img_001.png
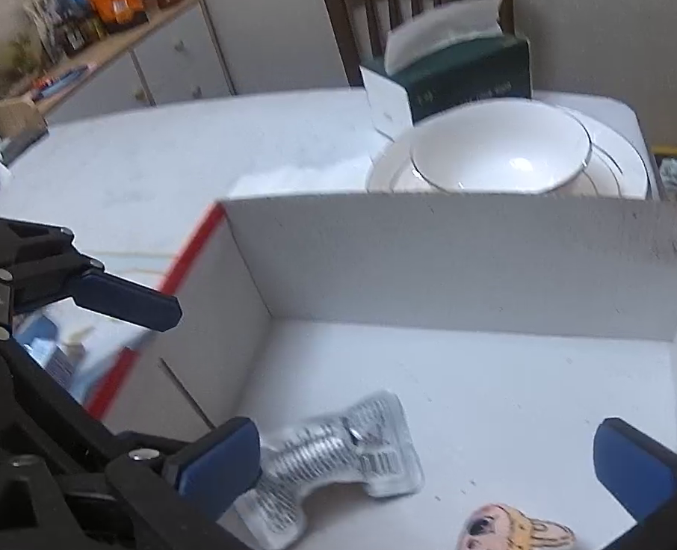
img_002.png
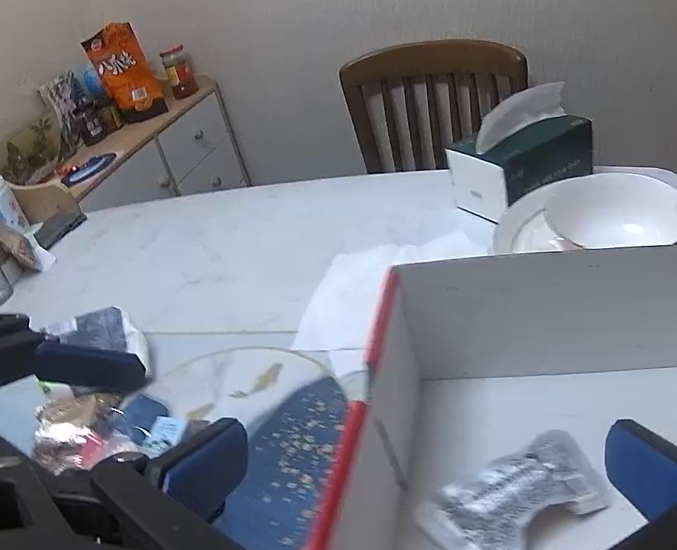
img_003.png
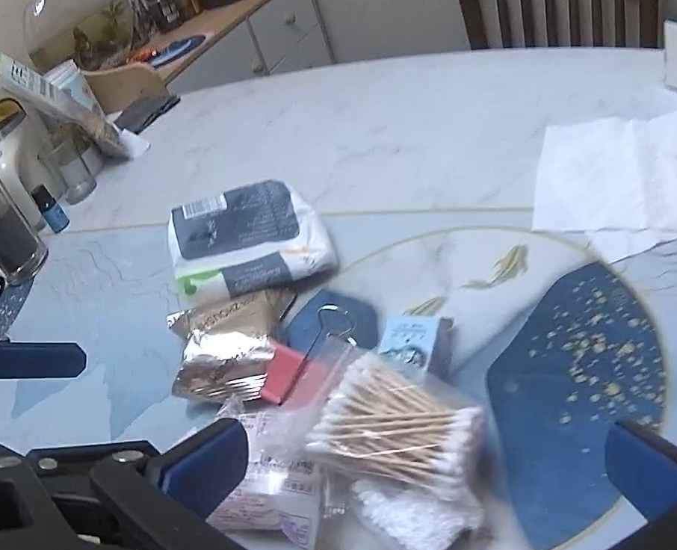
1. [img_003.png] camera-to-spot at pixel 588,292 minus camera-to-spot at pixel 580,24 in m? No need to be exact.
-0.74 m
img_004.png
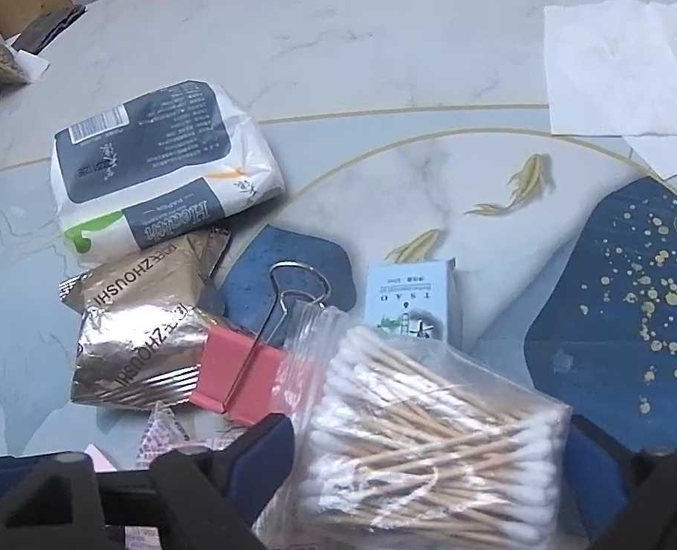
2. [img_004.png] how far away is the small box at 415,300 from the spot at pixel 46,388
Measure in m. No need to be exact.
0.20 m
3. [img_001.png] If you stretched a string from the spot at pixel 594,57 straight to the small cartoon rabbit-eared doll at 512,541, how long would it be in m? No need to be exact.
1.16 m
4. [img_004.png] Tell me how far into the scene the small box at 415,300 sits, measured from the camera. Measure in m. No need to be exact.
0.19 m
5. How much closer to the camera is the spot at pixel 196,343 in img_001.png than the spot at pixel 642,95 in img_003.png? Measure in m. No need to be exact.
0.15 m
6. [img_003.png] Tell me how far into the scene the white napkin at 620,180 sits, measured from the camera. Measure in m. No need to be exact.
0.38 m
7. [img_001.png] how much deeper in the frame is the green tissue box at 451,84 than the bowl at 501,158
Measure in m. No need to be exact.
0.11 m
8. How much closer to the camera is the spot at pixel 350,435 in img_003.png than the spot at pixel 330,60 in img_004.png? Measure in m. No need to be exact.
0.12 m
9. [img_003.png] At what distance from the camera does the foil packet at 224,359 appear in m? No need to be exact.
0.34 m
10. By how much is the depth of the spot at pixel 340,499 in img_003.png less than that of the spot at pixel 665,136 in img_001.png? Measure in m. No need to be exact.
0.88 m
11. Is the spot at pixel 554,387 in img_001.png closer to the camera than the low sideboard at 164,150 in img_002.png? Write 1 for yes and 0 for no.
1
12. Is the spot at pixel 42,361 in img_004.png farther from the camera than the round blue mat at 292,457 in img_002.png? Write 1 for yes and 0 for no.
0
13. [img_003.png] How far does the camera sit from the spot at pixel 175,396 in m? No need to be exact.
0.34 m
